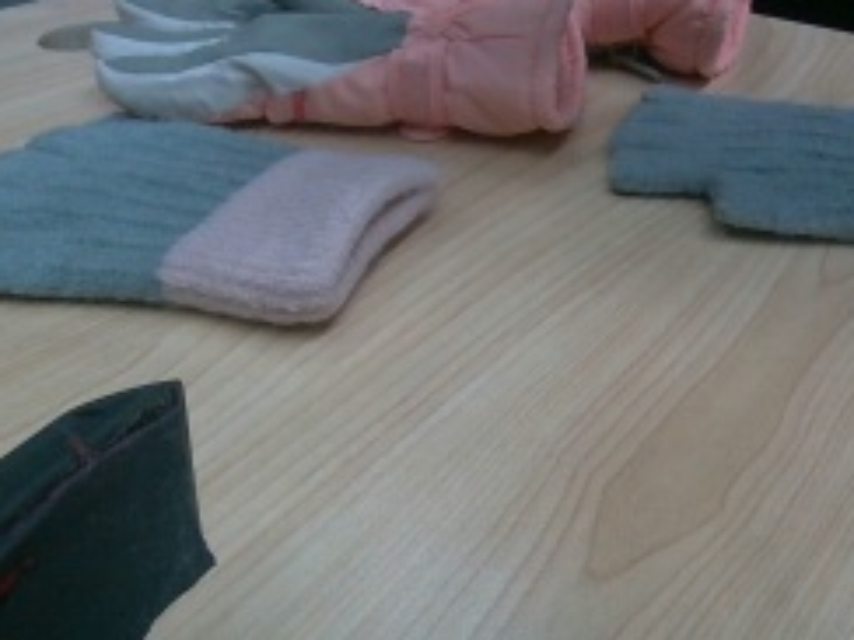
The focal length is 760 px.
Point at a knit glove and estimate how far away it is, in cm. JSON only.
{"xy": [442, 57], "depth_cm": 27.3}
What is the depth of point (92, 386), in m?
0.190
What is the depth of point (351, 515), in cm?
16.0
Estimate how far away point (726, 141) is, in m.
0.275
